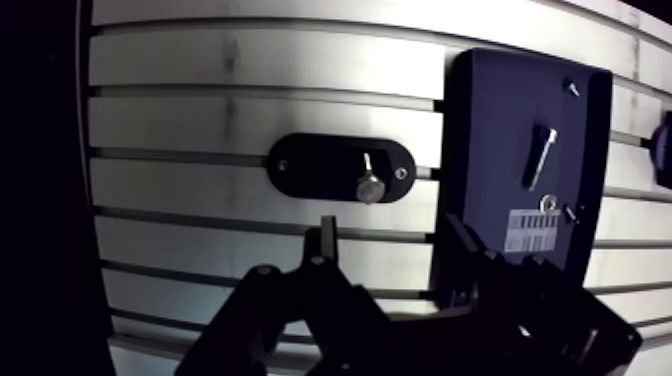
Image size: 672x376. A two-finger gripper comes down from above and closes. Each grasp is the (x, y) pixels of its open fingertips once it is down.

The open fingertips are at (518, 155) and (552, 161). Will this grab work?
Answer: Yes

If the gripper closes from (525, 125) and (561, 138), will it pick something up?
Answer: Yes

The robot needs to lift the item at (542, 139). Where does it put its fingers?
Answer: [[521, 155], [550, 163]]

